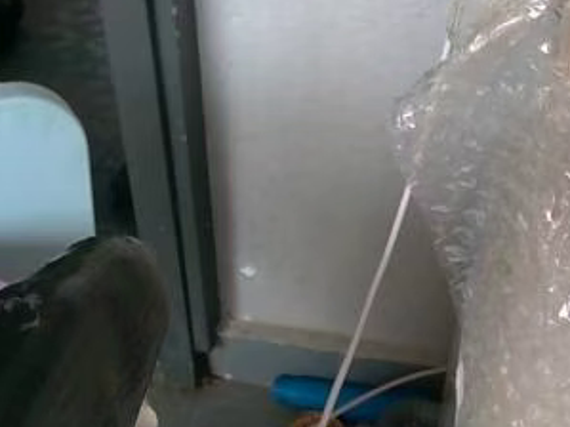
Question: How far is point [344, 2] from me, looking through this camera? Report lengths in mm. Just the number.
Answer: 778

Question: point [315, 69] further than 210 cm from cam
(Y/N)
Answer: N

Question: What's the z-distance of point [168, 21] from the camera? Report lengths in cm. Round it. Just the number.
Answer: 78

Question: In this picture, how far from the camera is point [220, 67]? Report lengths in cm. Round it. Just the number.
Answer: 85

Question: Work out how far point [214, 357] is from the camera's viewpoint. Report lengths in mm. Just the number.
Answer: 1027

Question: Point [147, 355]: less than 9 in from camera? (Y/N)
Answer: Y

